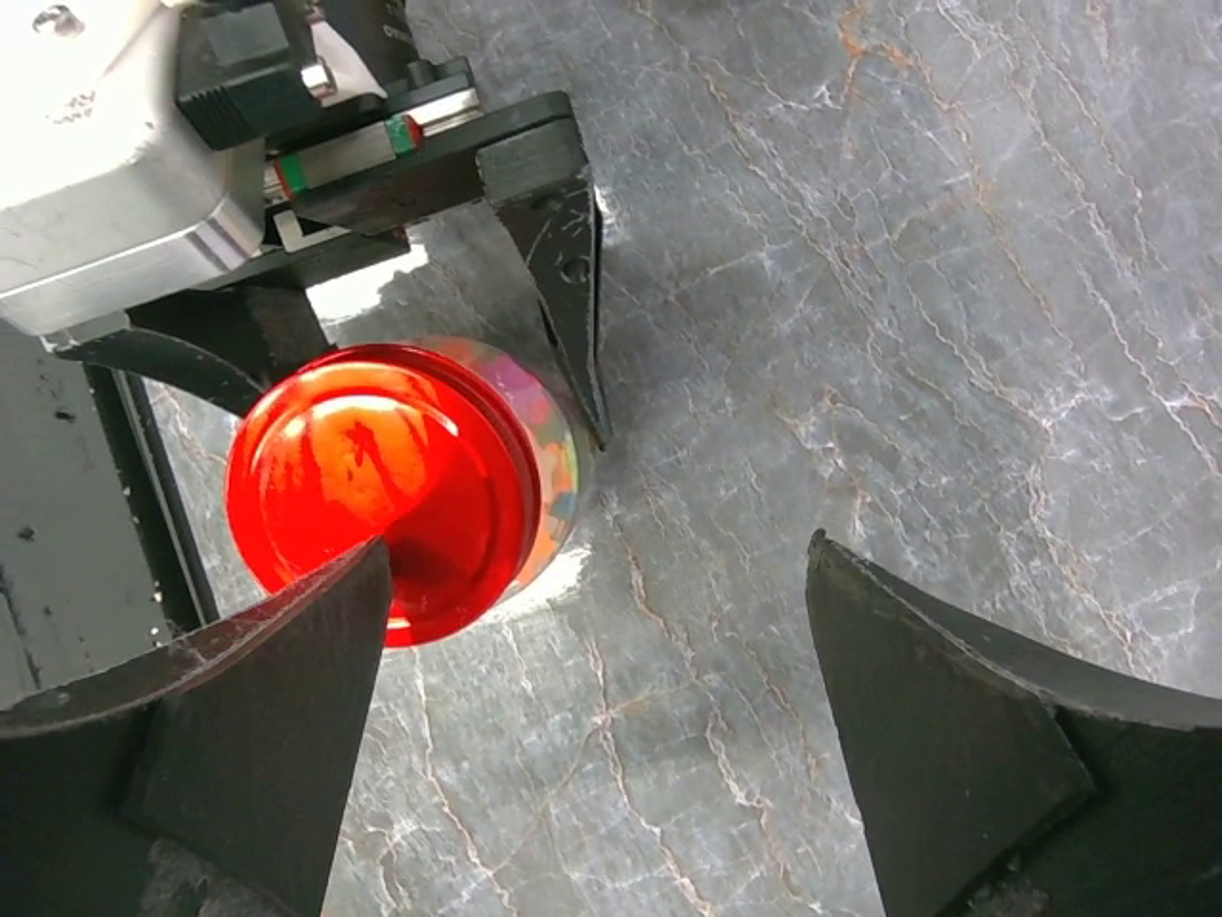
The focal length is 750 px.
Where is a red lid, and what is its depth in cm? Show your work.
Location: (384, 440)
Endpoints: (244, 420), (526, 552)
Size in the image = √((526 - 244)² + (552 - 420)²) = 311 px
Physical size ≈ 6.4 cm
Distance from the camera = focal length × physical size / size in the image = 750 × 6.4 / 311 = 15.4 cm
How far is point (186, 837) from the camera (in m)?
0.078
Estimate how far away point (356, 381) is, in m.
0.150
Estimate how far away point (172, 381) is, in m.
0.185
